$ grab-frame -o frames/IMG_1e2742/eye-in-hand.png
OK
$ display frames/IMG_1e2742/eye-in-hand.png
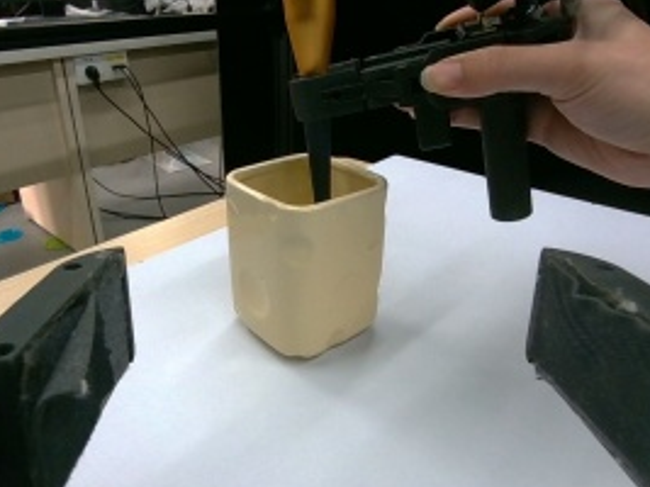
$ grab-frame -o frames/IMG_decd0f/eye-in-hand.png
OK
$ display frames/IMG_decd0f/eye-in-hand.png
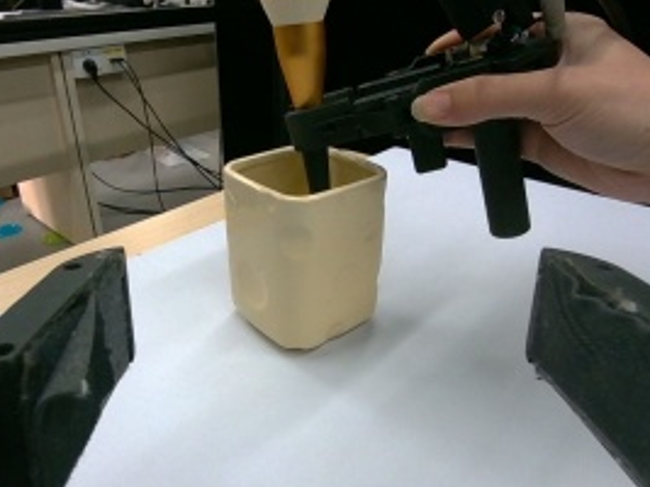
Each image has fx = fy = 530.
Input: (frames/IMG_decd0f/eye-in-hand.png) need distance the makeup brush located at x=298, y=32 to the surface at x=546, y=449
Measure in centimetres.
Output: about 25.8 cm
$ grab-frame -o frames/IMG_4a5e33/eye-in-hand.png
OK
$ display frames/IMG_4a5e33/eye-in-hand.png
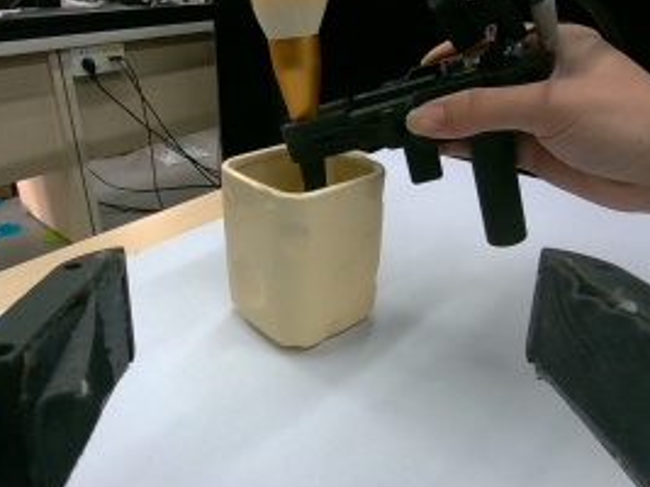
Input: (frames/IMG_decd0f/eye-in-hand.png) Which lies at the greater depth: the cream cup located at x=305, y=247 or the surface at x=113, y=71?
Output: the surface at x=113, y=71
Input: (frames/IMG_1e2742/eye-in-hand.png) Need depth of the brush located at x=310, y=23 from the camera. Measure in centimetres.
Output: about 28.7 cm
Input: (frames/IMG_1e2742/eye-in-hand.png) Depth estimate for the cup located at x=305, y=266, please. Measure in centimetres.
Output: about 30.5 cm
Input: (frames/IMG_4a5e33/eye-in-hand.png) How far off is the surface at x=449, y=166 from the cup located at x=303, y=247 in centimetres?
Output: about 41.3 cm
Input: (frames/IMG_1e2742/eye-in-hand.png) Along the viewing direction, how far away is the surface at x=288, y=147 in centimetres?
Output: about 147.7 cm
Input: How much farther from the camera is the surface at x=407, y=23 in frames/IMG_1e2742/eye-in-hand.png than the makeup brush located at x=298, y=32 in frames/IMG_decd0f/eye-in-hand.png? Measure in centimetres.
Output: 89.8 cm
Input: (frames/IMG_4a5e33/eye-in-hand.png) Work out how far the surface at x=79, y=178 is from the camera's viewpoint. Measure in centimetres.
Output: about 159.9 cm
